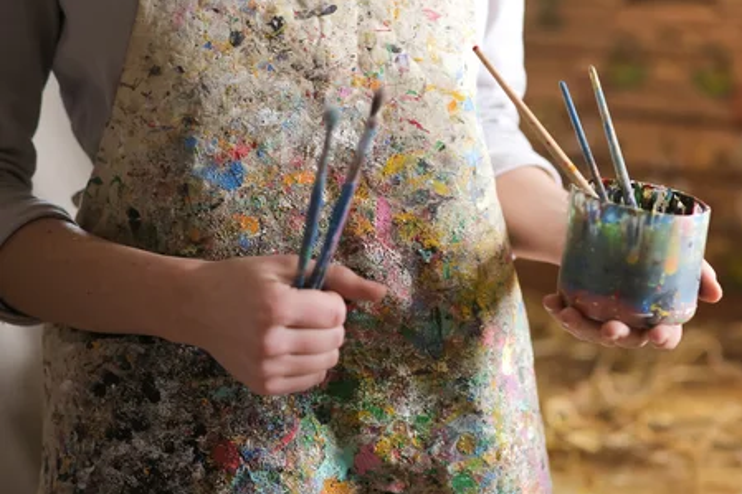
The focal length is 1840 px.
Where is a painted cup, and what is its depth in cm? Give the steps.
Position in the image: (635, 256)
Endpoints: (559, 281), (708, 230)
Size in the image = √((708 - 559)² + (281 - 230)²) = 157 px
Real size ≈ 8.7 cm
Depth = focal length · real size / size in the image = 1840 · 8.7 / 157 = 102.0 cm
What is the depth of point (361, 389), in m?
1.03
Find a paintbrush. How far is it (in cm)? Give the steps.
Position in the image: (346, 194)
Endpoints: (314, 288), (380, 88)
Size in the image = √((380 - 314)² + (288 - 88)²) = 211 px
Real size ≈ 10.5 cm
Depth = focal length · real size / size in the image = 1840 · 10.5 / 211 = 91.6 cm
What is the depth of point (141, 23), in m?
1.00
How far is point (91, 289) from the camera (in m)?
1.00
